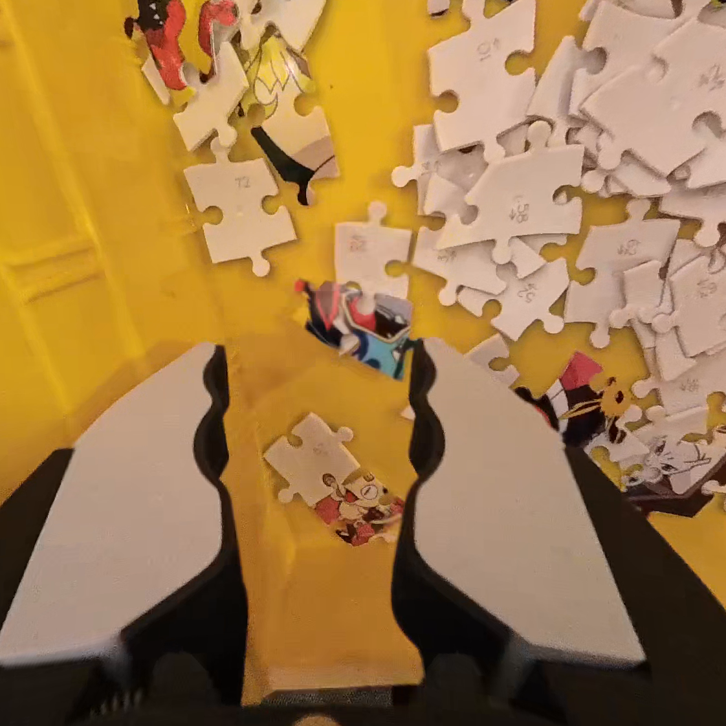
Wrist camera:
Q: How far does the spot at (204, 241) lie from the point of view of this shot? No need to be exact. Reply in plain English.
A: Measured from the camera, the spot at (204, 241) is 16 centimetres away.
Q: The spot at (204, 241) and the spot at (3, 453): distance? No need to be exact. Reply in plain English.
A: The spot at (204, 241) and the spot at (3, 453) sit about 10 centimetres from each other.
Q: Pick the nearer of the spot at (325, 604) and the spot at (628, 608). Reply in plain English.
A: Depth-wise, of the spot at (325, 604) and the spot at (628, 608), the nearer is the spot at (628, 608).
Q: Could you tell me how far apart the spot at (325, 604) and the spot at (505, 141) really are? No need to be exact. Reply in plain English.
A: Taking depth into account, the spot at (325, 604) and the spot at (505, 141) are 15 centimetres apart.
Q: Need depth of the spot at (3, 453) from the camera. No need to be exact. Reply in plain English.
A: The estimated depth of the spot at (3, 453) from the camera is 8 centimetres.
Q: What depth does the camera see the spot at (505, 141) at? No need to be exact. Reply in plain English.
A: In this image, the depth of the spot at (505, 141) is roughly 14 centimetres.
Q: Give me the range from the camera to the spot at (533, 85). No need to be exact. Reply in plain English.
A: The z-distance from the camera to the spot at (533, 85) is 14 centimetres.
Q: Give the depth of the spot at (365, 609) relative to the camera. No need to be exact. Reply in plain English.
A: The spot at (365, 609) appears at a camera distance of 17 centimetres.
